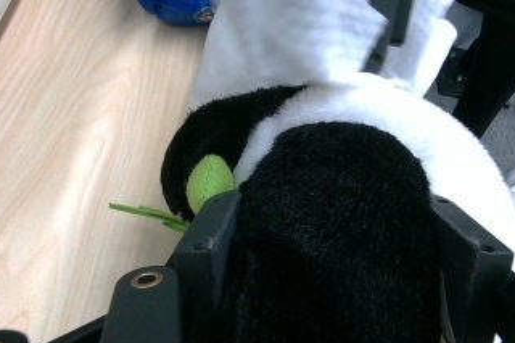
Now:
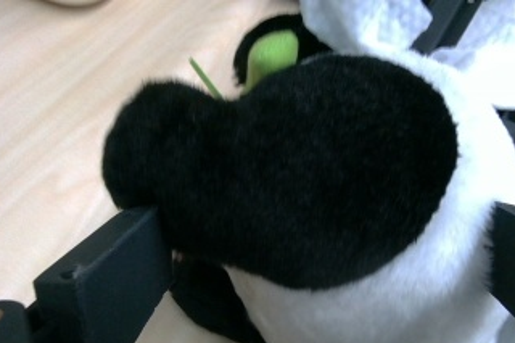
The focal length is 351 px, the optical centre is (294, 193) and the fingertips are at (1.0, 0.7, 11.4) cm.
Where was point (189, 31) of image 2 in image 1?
[76, 102]
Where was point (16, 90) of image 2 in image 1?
out of view
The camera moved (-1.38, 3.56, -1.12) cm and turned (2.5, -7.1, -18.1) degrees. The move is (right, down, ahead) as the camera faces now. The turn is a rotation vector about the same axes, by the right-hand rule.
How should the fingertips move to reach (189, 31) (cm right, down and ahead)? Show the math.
Match in image 1: (76, 102)
Lens distortion: small
Corrected for the turn = (76, 102) rotated by (-2.5, 7.1, 18.1) degrees = (167, 71)
Shift in y = 71 − 31 = 40 px
Pixels from centre = 71 − 193 = -122 px
Depth = (focal length × move down − pixels from centre × move ahead) / shift = (351 × 3.56 − (-122) × (-1.12)) / 40 = (1249.56 − 136.64) / 40 = 1112.92 / 40 = 27.8 cm
Right of the camera ≈ -8.4 cm
Down from the camera ≈ -13.0 cm
Offset = (right, down, depth) − fingertips = (-8.4, -13.0, 27.8) − (1.0, 0.7, 11.4) = (-9.4, -13.7, 16.4) cm
Between the fingers? no
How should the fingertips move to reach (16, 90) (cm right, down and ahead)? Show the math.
Match in image 1: out of view, so can't triangulate
Estimated depth ≈ 21.8 cm
Right of the camera ≈ -17.5 cm
Down from the camera ≈ -6.5 cm
Offset = (right, down, depth) − fingertips = (-17.5, -6.5, 21.8) − (1.0, 0.7, 11.4) = (-18.5, -7.2, 10.4) cm
Between the fingers? no
